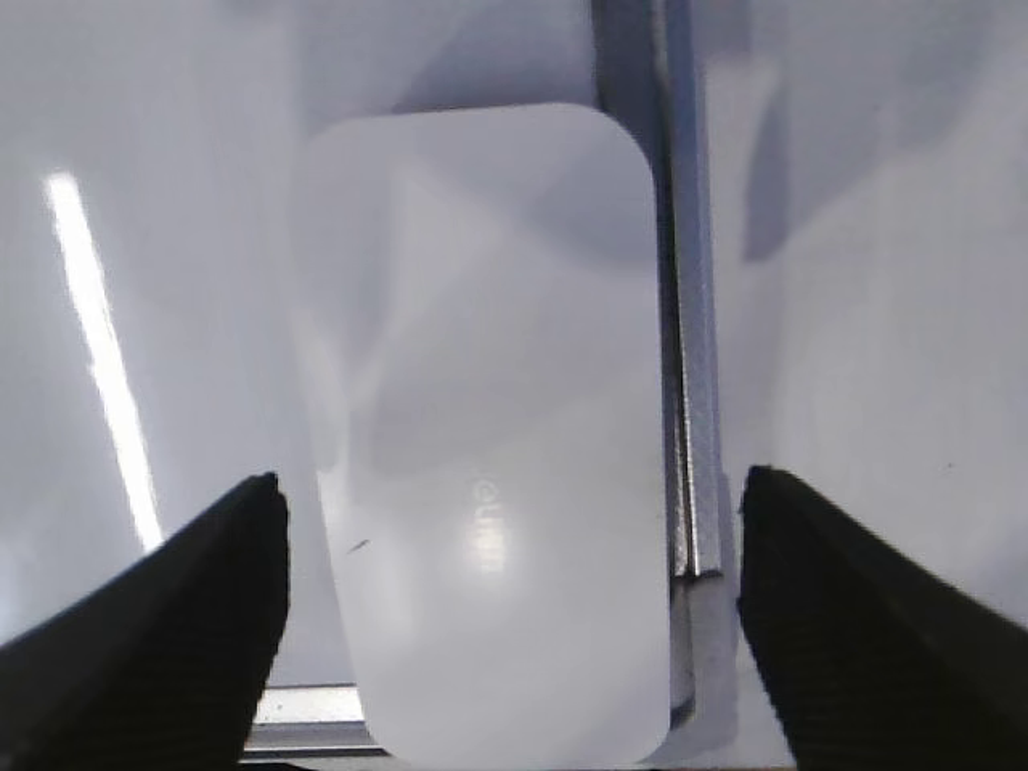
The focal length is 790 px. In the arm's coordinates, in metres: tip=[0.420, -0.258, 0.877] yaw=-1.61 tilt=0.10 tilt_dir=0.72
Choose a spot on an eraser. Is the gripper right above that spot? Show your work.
Eraser: pixel (482, 432)
Spot straight below the gripper: (514, 471)
Error right in the image: about -0.005 m
Error up in the image: about 0.007 m
Image right, in the arm's axes = (cos(yaw), sin(yaw)) = (cos(-1.61), sin(-1.61)) = (-0.039, -0.999)
Image up, in the arm's axes = (-sin(yaw), cos(yaw)) = (0.999, -0.039)
Move = error right * image right + error up * image up = -0.005 * (-0.039, -0.999) + 0.007 * (0.999, -0.039) = (0.007, 0.005) m
Target = tip + move = (0.420, -0.258) + (0.007, 0.005) = (0.427, -0.253) m
Length of the move = sqrt(0.007^2 + 0.005^2) = 0.009 m
Lined up (within 0.02 m)? 0.009 < 0.02, so yes
